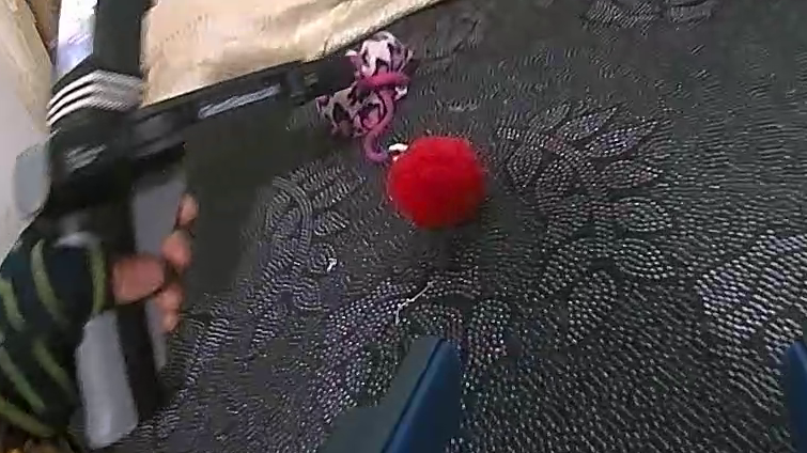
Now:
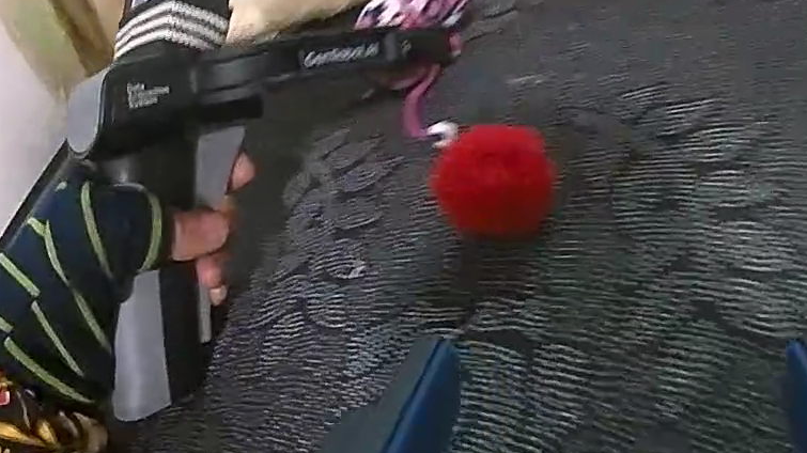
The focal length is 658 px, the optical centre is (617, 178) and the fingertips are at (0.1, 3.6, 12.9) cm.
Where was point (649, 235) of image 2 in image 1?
[560, 214]
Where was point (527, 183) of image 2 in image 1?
[461, 178]
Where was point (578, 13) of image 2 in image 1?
[508, 49]
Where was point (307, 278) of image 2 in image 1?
[289, 276]
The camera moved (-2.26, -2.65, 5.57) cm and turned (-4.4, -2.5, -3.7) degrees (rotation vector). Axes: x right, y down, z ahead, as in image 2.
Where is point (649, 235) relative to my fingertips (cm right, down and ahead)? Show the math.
Match in image 1: (560, 214)
Lens distortion: small
Corrected for the turn = (560, 214) rotated by (4.4, 2.5, 3.7) degrees = (588, 161)
Parallax in y = 161 − 235 = -74 px
Pixels from centre = 161 − 178 = -17 px
Depth = (focal length × move down − pixels from centre × move ahead) ÷ parallax = (658 × (-2.65) − (-17) × 5.57) ÷ (-74) = (-1743.7 − (-94.69)) ÷ (-74) = -1649.01 ÷ (-74) = 22.3 cm
Right of the camera = (x − centre x) × depth ÷ focal length = (649 − 617) × 22.3 ÷ 658 = 1.1 cm
Down from the camera = (y − centre y) × depth ÷ focal length = (235 − 178) × 22.3 ÷ 658 = 1.9 cm
Offset = (right, down, depth) − fingertips = (1.1, 1.9, 22.3) − (0.1, 3.6, 12.9) = (1.0, -1.7, 9.4) cm
Between the fingers? no
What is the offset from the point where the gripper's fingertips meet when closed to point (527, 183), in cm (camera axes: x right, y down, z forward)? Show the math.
Match in image 1: (461, 178)
Lens distortion: small
Corrected for the turn = (461, 178) rotated by (4.4, 2.5, 3.7) degrees = (492, 119)
Parallax in y = 119 − 183 = -64 px
Pixels from centre = 119 − 178 = -59 px
Depth = (focal length × move down − pixels from centre × move ahead) ÷ parallax = (658 × (-2.65) − (-59) × 5.57) ÷ (-64) = (-1743.7 − (-328.63)) ÷ (-64) = -1415.07 ÷ (-64) = 22.1 cm
Right of the camera = (x − centre x) × depth ÷ focal length = (527 − 617) × 22.1 ÷ 658 = -3.0 cm
Down from the camera = (y − centre y) × depth ÷ focal length = (183 − 178) × 22.1 ÷ 658 = 0.2 cm
Offset = (right, down, depth) − fingertips = (-3.0, 0.2, 22.1) − (0.1, 3.6, 12.9) = (-3.1, -3.4, 9.2) cm
Between the fingers? no
